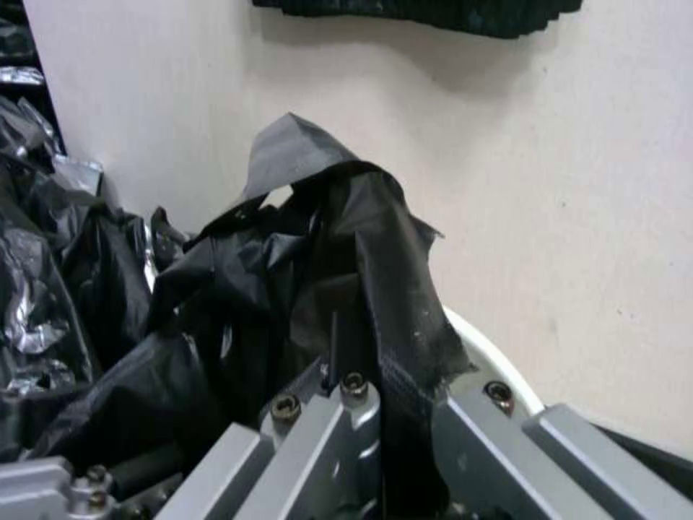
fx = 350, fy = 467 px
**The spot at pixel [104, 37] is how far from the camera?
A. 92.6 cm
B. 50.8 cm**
B.

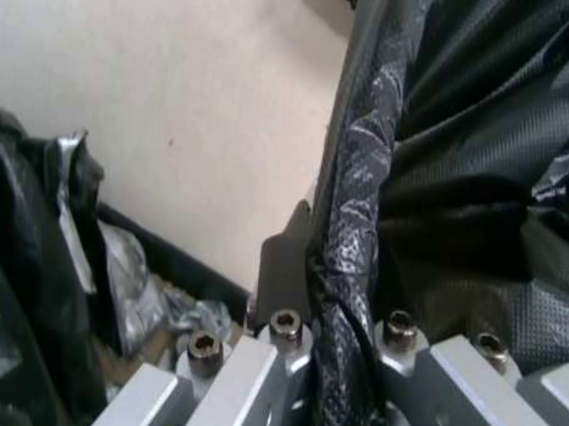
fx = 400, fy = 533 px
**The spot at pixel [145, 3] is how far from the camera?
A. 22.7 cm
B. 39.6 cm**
B.

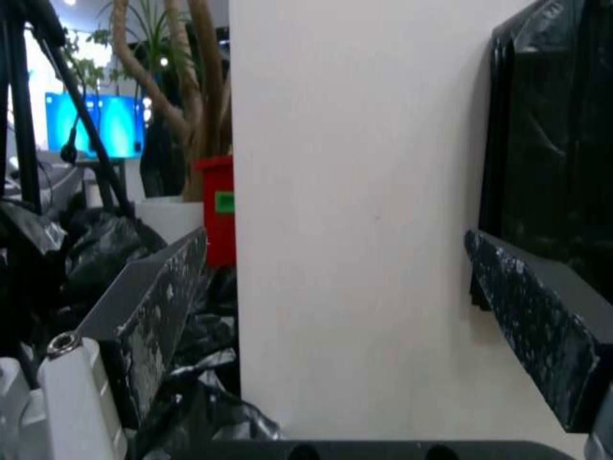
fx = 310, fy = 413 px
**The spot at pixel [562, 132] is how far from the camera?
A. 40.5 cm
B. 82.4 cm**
A.

